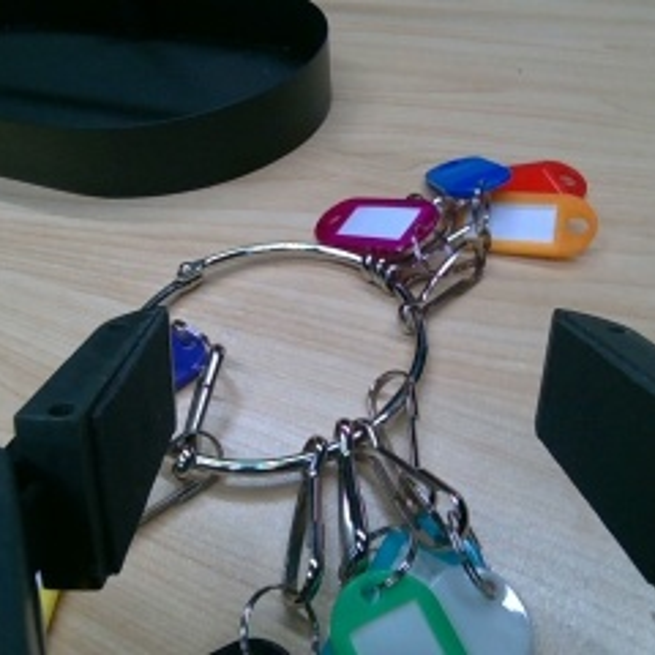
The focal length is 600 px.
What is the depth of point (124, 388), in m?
0.078
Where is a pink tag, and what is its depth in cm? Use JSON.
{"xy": [369, 225], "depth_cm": 19.2}
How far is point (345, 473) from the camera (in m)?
0.135
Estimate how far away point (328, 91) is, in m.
0.265
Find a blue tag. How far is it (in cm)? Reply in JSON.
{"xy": [468, 176], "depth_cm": 20.2}
